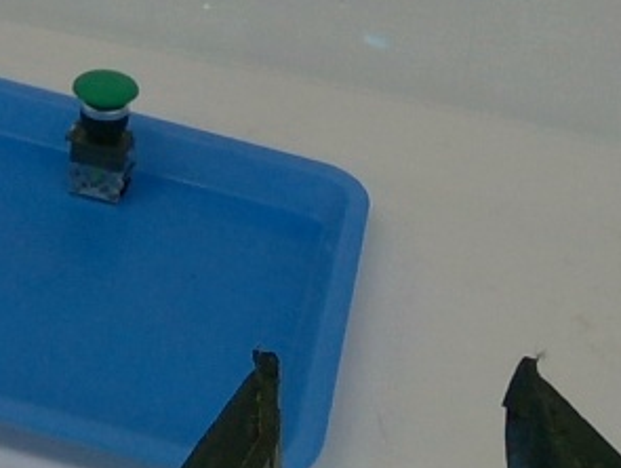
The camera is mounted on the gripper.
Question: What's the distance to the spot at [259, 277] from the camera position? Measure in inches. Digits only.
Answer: 19.9

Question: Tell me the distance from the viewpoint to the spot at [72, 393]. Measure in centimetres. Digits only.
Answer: 40.7

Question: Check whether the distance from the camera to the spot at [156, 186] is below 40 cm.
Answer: no

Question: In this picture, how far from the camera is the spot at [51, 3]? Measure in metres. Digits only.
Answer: 0.725

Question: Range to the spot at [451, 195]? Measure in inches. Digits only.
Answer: 24.4

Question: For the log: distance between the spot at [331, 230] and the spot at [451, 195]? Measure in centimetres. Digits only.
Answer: 12.5

